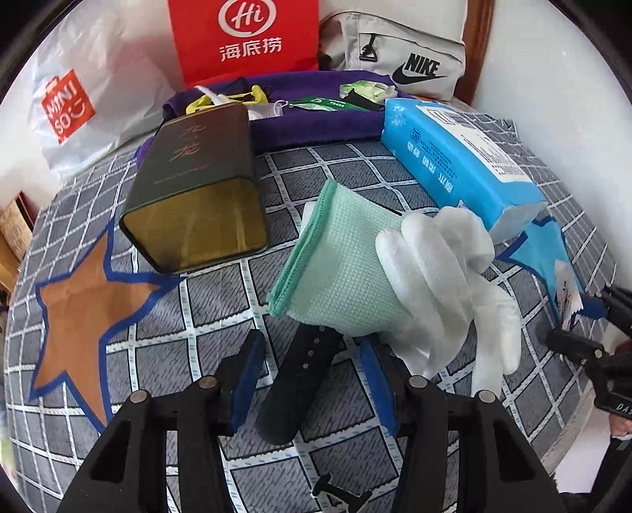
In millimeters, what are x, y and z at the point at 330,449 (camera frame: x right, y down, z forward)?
(9, 84, 95)

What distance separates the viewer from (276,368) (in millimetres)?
114

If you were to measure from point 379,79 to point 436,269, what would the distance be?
37.6cm

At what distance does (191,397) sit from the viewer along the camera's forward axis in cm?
6.6

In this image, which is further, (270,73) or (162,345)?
(270,73)

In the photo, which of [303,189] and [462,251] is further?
[303,189]

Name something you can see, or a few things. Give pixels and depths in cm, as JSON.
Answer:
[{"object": "black strap", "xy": [296, 389], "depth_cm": 9.9}]

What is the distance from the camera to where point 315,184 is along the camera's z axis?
0.621ft

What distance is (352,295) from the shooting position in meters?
0.101

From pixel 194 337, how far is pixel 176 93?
15.56 inches

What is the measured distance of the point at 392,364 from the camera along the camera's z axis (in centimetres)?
8.7

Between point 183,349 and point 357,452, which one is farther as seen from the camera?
point 183,349

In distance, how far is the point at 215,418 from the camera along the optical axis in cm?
6.3

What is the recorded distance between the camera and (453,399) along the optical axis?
0.068 metres

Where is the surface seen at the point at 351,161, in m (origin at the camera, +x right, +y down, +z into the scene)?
(0.036, -0.102, 0.203)

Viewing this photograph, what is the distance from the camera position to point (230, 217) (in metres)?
0.120

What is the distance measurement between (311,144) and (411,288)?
18.6 cm

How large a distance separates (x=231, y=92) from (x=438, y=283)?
359 mm
